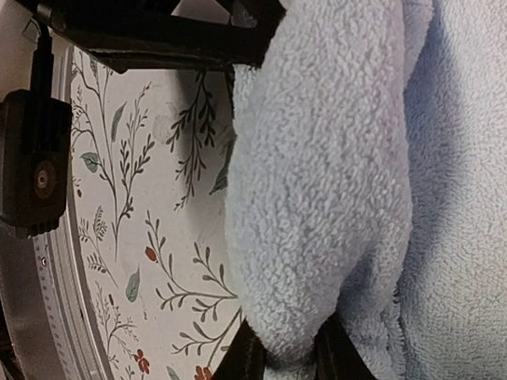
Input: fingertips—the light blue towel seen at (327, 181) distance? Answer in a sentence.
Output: Distance is 5.1 centimeters.
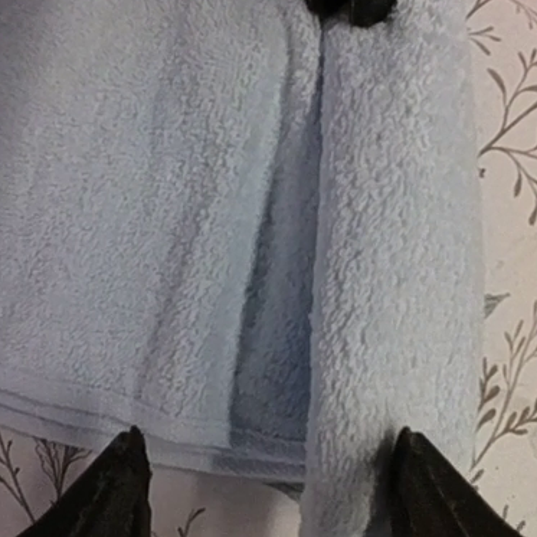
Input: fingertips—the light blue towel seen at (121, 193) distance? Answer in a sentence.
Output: Distance is 7.8 centimeters.
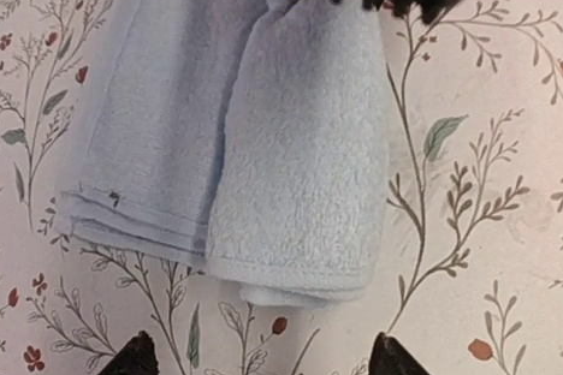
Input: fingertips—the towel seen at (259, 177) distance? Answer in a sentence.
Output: Distance is 6.0 centimeters.
